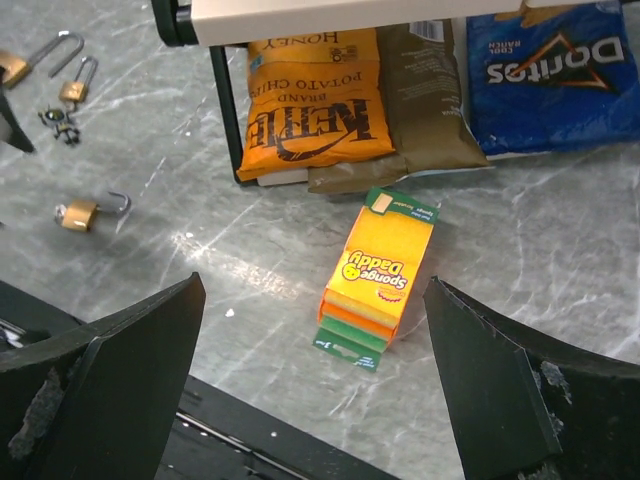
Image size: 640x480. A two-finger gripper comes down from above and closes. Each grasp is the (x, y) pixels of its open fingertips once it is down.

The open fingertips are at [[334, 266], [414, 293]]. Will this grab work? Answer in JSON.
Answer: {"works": true}

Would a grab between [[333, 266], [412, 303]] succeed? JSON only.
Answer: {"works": true}

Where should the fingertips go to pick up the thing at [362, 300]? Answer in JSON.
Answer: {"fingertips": [[336, 252], [420, 288]]}

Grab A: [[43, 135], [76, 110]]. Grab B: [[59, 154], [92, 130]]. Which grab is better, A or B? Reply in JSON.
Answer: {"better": "A", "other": "slips"}

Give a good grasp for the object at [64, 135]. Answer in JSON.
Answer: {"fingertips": [[45, 135], [77, 114]]}

